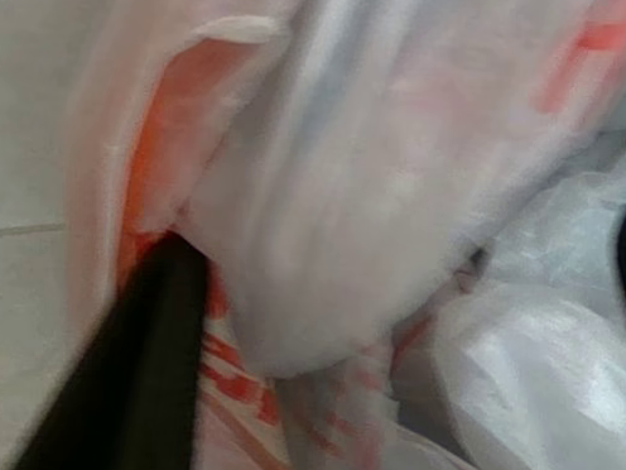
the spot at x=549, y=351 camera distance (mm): 199
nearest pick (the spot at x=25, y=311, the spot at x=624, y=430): spot at x=624, y=430
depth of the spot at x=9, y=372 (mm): 374
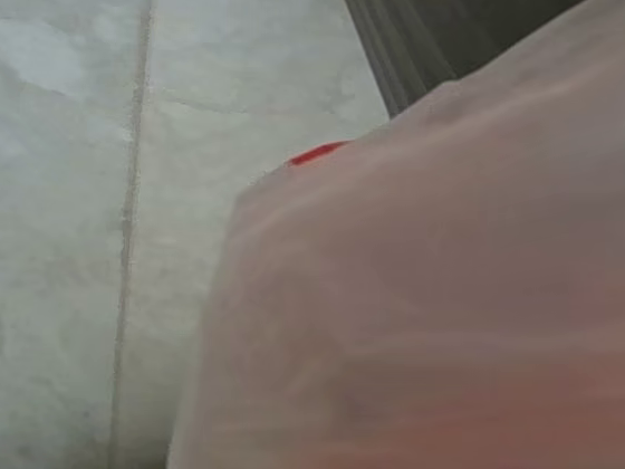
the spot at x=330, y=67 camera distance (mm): 363
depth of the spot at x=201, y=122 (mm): 380
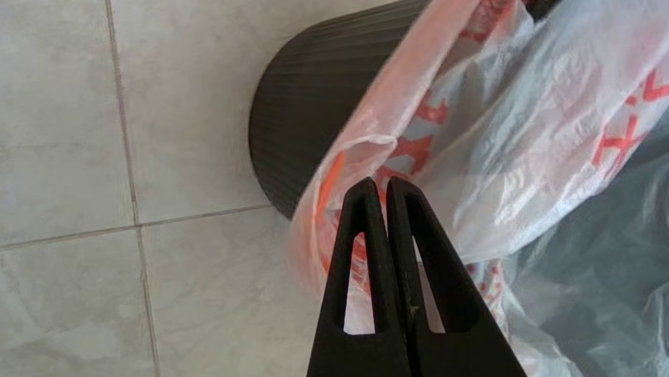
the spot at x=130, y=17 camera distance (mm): 334
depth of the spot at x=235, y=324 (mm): 421
